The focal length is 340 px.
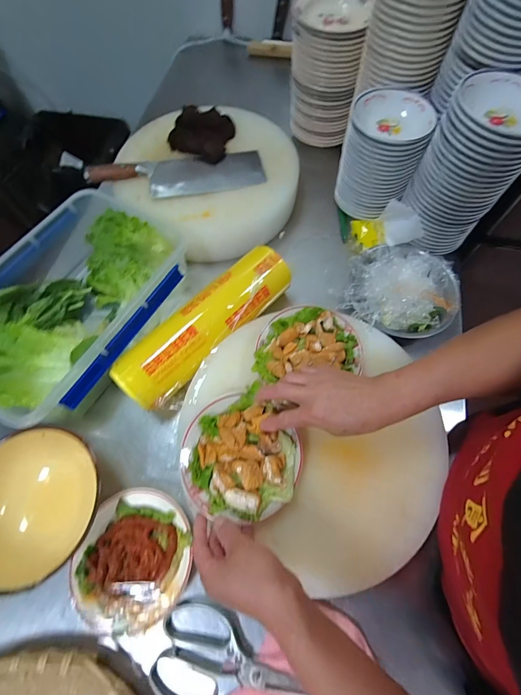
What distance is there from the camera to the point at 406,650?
1.460 ft

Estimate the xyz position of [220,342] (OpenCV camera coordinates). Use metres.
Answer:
(-0.057, -0.014, 0.511)

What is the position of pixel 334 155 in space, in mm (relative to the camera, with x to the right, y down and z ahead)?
(170, -444, 714)

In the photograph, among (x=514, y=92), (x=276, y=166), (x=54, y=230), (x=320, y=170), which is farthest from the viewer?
(x=320, y=170)

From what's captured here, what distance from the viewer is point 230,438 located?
0.433 m

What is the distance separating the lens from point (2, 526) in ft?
1.448

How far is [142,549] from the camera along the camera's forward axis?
0.474 meters

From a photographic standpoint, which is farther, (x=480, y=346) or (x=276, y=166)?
(x=276, y=166)

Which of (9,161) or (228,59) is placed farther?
(9,161)

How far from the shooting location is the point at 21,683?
439 mm

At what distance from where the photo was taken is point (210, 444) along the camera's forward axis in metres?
0.445

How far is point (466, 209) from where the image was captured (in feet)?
1.616

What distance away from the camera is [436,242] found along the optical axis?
0.552 metres

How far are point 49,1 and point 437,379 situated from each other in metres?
1.273

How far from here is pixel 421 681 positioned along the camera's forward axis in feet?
1.404

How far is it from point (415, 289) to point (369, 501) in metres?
0.327

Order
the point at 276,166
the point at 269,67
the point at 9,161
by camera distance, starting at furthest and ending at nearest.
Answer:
the point at 9,161
the point at 269,67
the point at 276,166

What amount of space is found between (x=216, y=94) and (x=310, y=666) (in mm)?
1273

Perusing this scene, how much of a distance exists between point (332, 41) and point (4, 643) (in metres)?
0.953

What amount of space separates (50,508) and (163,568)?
0.537 feet

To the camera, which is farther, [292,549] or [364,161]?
[364,161]

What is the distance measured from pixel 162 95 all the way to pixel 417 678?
1.440m

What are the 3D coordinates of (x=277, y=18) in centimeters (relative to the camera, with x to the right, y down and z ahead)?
(4.4, -83.4, 75.8)
